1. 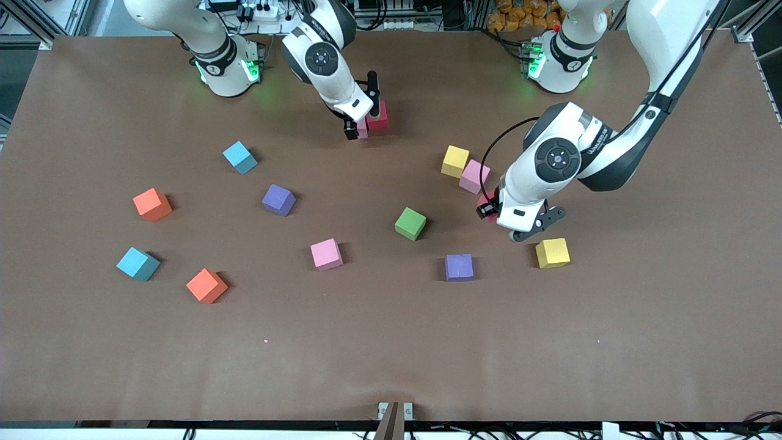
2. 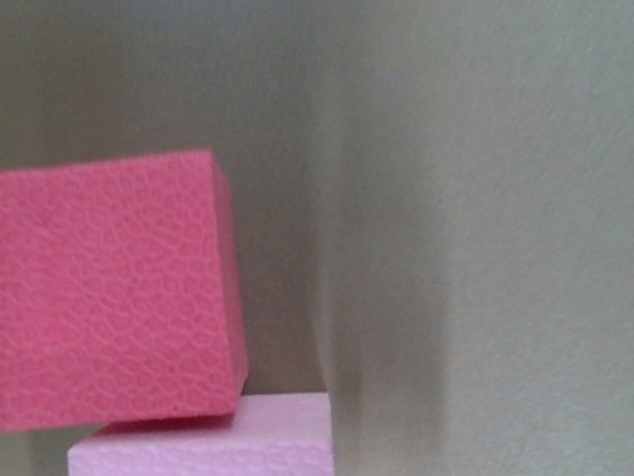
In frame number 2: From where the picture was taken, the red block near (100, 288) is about fourteen centimetres away.
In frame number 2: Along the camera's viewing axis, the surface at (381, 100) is twenty centimetres out.
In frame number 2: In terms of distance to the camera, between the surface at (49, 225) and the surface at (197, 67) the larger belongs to the surface at (197, 67).
